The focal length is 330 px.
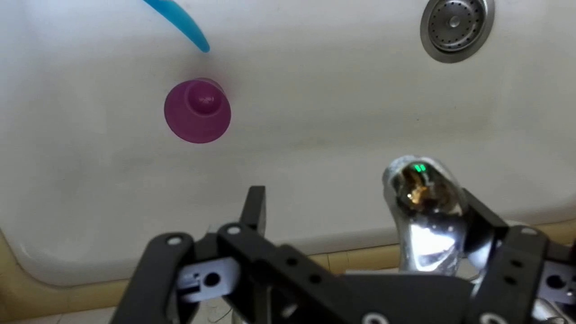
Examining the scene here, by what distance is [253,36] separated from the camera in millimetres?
440

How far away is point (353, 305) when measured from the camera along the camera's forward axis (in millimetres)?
73

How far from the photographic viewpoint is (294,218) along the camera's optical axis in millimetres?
444

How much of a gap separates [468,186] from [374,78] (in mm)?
210

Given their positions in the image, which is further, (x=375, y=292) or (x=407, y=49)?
(x=407, y=49)

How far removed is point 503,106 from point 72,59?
626 millimetres

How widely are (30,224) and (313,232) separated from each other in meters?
0.324

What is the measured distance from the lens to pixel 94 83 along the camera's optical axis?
1.430ft

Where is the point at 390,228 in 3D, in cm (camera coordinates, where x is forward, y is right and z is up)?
(42.9, 13.0, -8.5)

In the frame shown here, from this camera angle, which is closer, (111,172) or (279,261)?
(279,261)

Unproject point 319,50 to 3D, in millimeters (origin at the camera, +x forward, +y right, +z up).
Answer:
(459, 40, 157)

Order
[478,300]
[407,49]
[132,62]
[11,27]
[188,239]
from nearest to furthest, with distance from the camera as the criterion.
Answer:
[478,300] → [188,239] → [11,27] → [132,62] → [407,49]

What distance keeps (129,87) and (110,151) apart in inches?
3.96

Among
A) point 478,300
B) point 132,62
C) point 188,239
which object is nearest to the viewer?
point 478,300

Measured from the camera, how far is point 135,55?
43.0cm

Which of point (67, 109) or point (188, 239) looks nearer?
point (188, 239)

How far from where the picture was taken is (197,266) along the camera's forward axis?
11.0cm

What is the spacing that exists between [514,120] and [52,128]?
2.189 ft

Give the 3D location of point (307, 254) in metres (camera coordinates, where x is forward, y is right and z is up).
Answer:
(0.413, 0.021, -0.115)

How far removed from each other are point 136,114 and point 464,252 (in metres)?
0.445

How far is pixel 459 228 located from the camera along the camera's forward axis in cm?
14.4

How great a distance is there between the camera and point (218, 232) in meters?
0.114

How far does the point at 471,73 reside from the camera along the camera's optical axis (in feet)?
1.647
